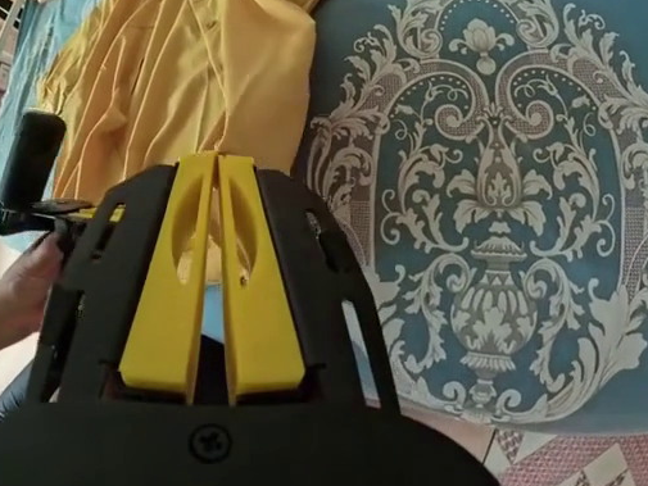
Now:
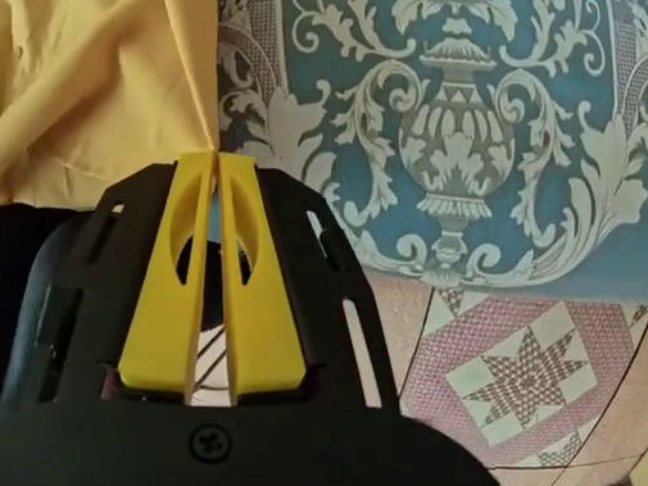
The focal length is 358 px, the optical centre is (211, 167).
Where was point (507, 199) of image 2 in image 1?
[528, 356]
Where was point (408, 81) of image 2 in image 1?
[461, 269]
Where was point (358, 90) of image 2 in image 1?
[425, 274]
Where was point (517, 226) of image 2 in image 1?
[535, 376]
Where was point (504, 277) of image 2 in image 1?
[525, 415]
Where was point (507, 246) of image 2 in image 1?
[526, 391]
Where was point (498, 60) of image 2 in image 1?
[528, 252]
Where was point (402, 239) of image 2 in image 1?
[447, 384]
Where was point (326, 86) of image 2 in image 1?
[402, 270]
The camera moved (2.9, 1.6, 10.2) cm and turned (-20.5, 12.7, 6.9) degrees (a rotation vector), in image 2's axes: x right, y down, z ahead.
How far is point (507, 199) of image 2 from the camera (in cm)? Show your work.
In image 1: (528, 356)
Lens distortion: too large to triangulate
Estimated depth ~ 17.2 cm
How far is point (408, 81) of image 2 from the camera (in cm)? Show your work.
In image 1: (461, 269)
Lens distortion: too large to triangulate
Estimated depth ~ 19.7 cm
